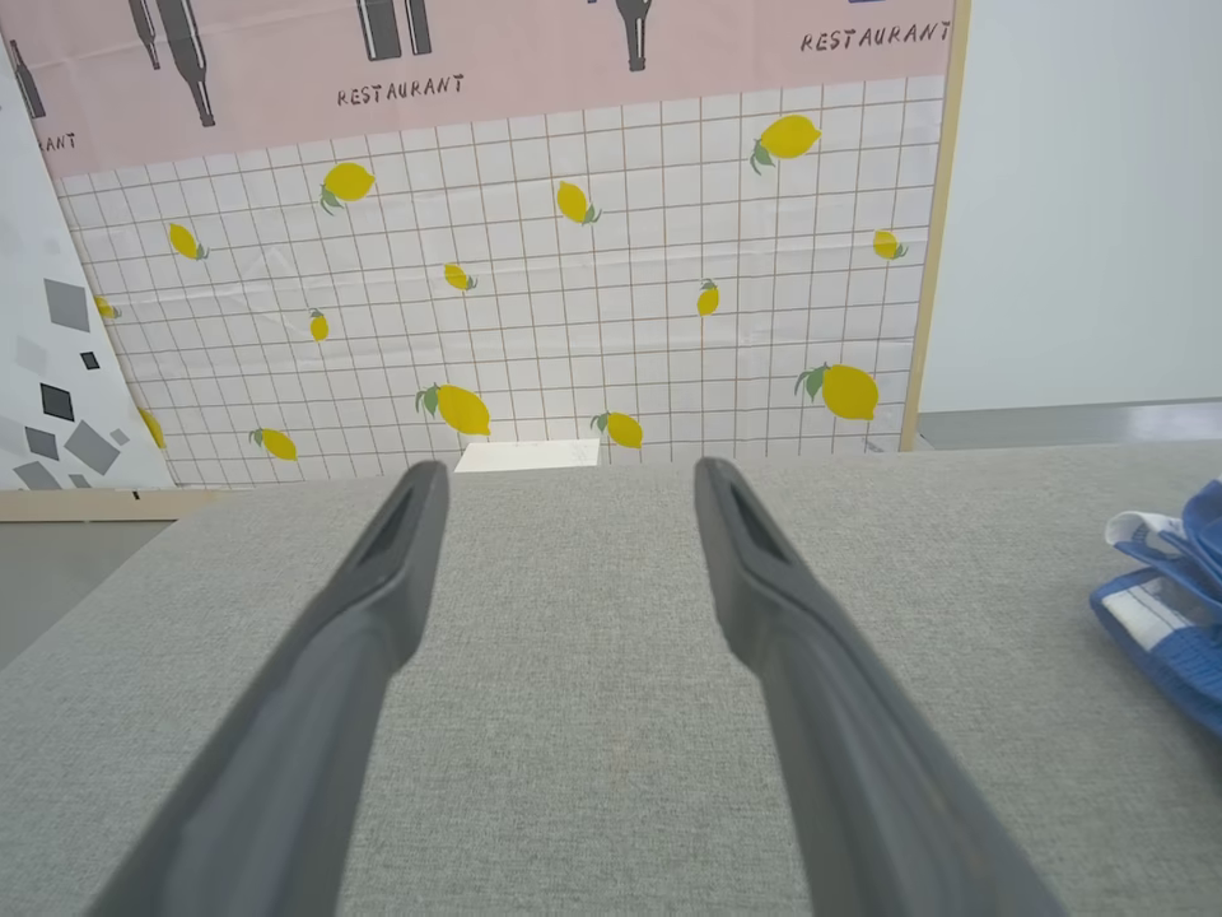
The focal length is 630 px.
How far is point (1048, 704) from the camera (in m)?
0.237
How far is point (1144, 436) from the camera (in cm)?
109.0
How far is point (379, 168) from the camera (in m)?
0.875
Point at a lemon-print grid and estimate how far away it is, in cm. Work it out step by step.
Location: (578, 339)
Opposite edges: (112, 332), (922, 262)
Size in pixels = √((922 − 112)² + (332 − 262)²) = 813 px
True size ≈ 125.9 cm
Distance from the camera = focal length × true size / size in pixels = 630 × 125.9 / 813 = 97.6 cm
